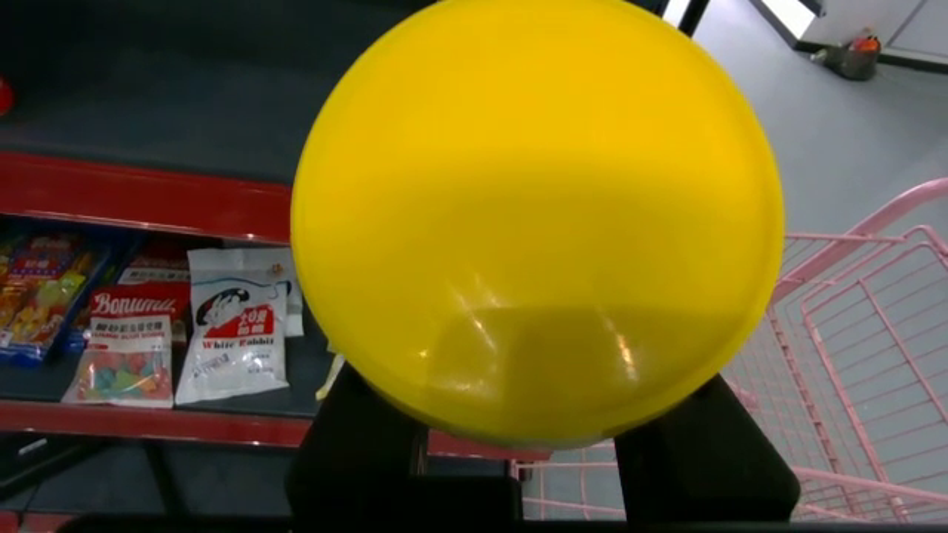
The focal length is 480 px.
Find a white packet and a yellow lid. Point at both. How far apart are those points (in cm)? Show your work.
White packet: at (234, 363), depth: about 64.9 cm
Yellow lid: at (538, 208), depth: about 7.4 cm
Gap in the image plane: about 35.4 cm
Depth gap = 64.9 - 7.4 = 57.5 cm
Distance = sqrt(gap in the image plane^2 + depth gap^2) = sqrt(35.4^2 + 57.5^2) = 67.5 cm
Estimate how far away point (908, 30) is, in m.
2.96
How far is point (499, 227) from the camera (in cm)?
7.4
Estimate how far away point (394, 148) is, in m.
0.08
